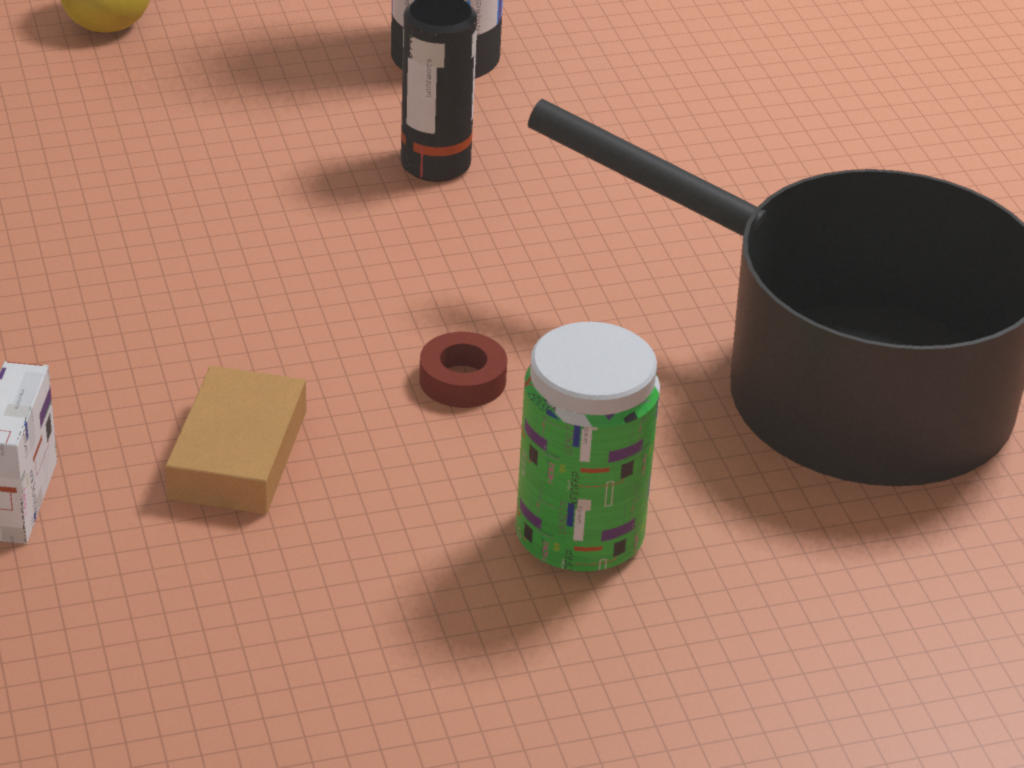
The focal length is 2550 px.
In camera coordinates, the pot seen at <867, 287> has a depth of 5.9 ft.
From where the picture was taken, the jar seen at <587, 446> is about 4.9 ft away.
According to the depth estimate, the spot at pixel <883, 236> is 5.8 ft from the camera.
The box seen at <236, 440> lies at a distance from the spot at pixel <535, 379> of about 0.7 ft.
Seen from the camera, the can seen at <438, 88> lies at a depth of 6.1 ft.
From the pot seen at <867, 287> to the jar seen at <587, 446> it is 1.2 ft.
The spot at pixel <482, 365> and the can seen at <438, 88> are 0.8 ft apart.
